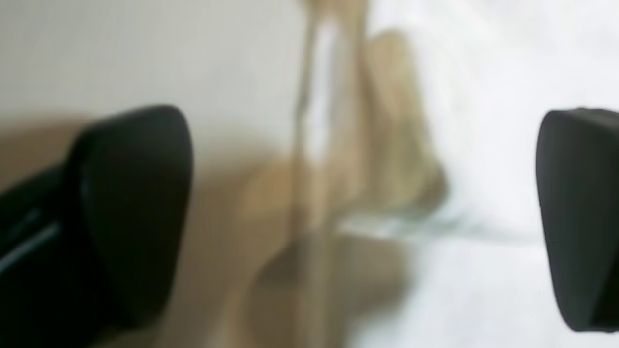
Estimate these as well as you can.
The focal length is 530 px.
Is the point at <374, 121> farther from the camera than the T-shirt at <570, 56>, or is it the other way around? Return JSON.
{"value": "T-shirt at <570, 56>"}

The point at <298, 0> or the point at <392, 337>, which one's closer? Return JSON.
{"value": "point at <392, 337>"}

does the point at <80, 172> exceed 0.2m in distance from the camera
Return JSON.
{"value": false}

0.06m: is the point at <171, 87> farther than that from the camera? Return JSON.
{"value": true}

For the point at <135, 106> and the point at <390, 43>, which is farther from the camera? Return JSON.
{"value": "point at <390, 43>"}

